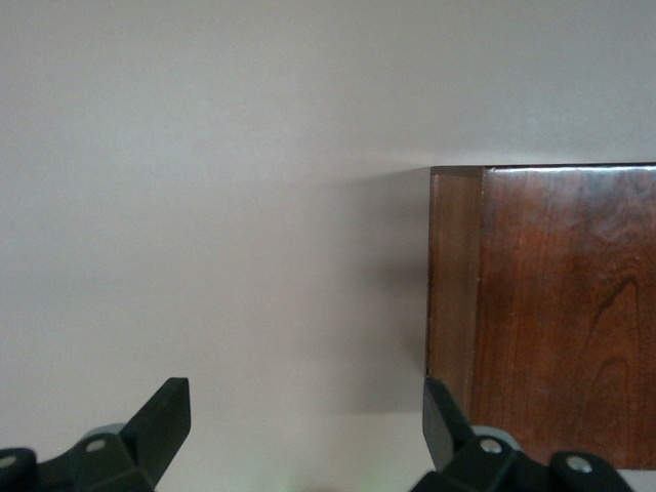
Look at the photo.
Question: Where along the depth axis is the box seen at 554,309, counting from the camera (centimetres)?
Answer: 41.0

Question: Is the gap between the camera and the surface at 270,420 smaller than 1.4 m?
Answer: yes

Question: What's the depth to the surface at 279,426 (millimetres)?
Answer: 678

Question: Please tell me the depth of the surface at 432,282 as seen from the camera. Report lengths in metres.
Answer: 0.603

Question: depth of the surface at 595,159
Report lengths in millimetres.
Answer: 586

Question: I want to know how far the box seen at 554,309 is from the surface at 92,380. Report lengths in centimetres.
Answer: 69.8

